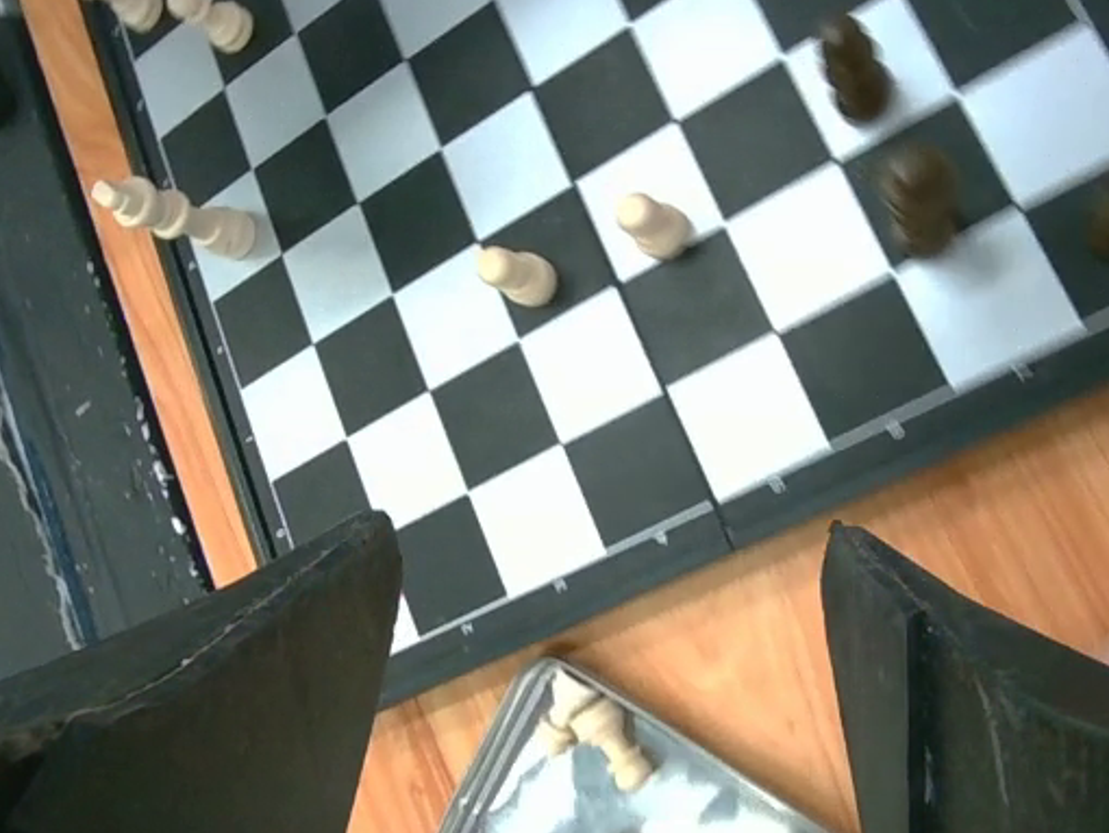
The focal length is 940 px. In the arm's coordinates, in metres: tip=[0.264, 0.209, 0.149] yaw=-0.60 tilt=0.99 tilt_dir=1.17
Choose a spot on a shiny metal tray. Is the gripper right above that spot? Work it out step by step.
Shiny metal tray: pixel (540, 803)
Spot straight below the gripper: (754, 522)
Offset right in the image ≈ -0.076 m
Offset up in the image ≈ -0.089 m
Image right, in the arm's axes = (cos(yaw), sin(yaw)) = (cos(-0.60), sin(-0.60)) = (0.825, -0.565)
Image up, in the arm's axes = (-sin(yaw), cos(yaw)) = (0.565, 0.825)
Move = offset right × image right + offset up × image up = -0.076 × (0.825, -0.565) + (-0.089) × (0.565, 0.825) = (-0.113, -0.030) m
Goal = tip + move = (0.264, 0.209) + (-0.113, -0.030) = (0.151, 0.179) m
Length of the move = √((-0.113)² + (-0.030)²) = 0.117 m
Lined up (within 0.02 m)? 0.117 ≥ 0.02, so no
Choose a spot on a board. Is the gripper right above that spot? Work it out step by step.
Board: pixel (507, 64)
Spot straight below the gripper: (754, 522)
Offset right in the image ≈ -0.077 m
Offset up in the image ≈ 0.146 m
Image right, in the arm's axes = (cos(yaw), sin(yaw)) = (cos(-0.60), sin(-0.60)) = (0.825, -0.565)
Image up, in the arm's axes = (-sin(yaw), cos(yaw)) = (0.565, 0.825)
Move = offset right × image right + offset up × image up = -0.077 × (0.825, -0.565) + 0.146 × (0.565, 0.825) = (0.019, 0.164) m
Goal = tip + move = (0.264, 0.209) + (0.019, 0.164) = (0.283, 0.373) m
Length of the move = √(0.019² + 0.164²) = 0.165 m
Lined up (within 0.02 m)? 0.165 ≥ 0.02, so no
